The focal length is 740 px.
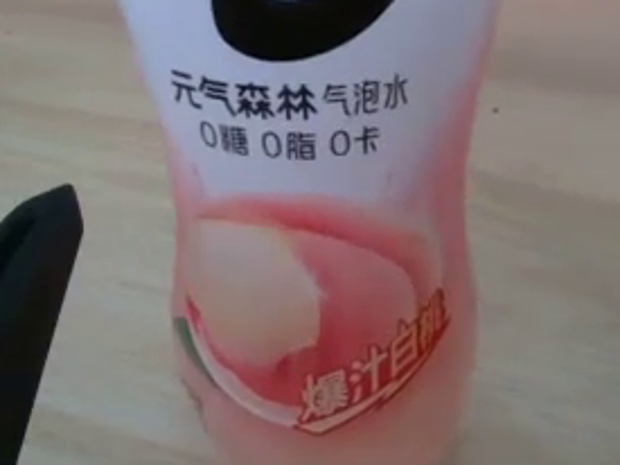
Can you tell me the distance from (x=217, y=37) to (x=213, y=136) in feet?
0.057

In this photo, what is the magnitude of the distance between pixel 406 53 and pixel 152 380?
0.536 feet

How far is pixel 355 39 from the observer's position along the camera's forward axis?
0.107 m

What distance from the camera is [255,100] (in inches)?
4.40

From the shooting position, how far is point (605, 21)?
0.370 m

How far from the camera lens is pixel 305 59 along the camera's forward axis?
0.353ft

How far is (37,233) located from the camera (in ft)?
0.352

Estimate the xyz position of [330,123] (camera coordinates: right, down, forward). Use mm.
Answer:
(3, -17, 114)

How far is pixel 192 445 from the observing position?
0.725 ft

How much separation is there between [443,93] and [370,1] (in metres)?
0.022

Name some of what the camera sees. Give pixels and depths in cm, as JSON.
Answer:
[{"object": "pink-and-white bottle", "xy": [303, 147], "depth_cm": 11.6}]

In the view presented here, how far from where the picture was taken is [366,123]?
0.116 metres

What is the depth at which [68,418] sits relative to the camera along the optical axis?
23.0cm

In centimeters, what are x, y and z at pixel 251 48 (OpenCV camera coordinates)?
(-0.8, -2.6, 10.6)
